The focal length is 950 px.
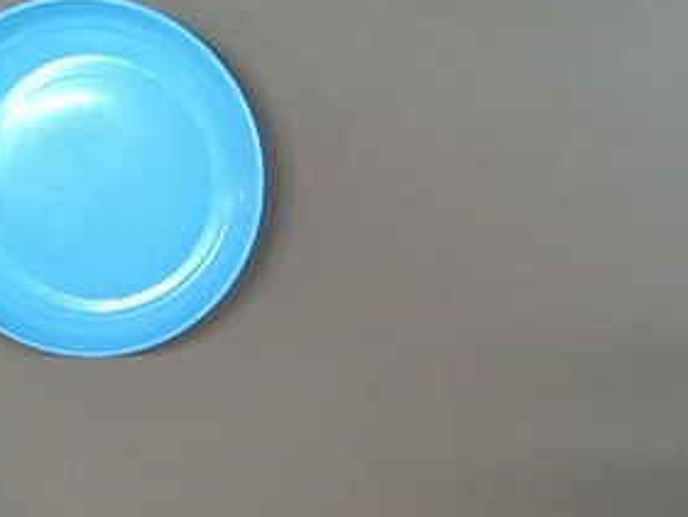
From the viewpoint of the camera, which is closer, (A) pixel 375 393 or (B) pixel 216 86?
(B) pixel 216 86

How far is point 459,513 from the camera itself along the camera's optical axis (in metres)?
0.58

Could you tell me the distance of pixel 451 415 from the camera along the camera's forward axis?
57.0 cm

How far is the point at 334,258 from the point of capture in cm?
55.6

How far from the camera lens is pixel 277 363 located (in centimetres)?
56.2

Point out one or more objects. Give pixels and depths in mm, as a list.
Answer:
- blue plate (84, 175): 540 mm

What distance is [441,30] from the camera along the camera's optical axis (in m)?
0.55

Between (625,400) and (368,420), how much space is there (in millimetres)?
153

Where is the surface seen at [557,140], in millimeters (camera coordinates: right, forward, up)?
(119, 555, 66)

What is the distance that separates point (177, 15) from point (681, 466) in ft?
1.31

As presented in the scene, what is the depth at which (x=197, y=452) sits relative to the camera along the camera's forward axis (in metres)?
0.57

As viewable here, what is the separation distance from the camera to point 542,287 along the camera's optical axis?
1.851 ft

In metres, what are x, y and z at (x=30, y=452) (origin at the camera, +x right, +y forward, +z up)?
(-0.192, 0.561, -0.119)

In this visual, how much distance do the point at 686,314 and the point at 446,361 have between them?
14.2 cm

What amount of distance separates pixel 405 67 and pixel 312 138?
6.5cm

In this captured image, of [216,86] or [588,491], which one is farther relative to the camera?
[588,491]

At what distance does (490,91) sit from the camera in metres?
0.55
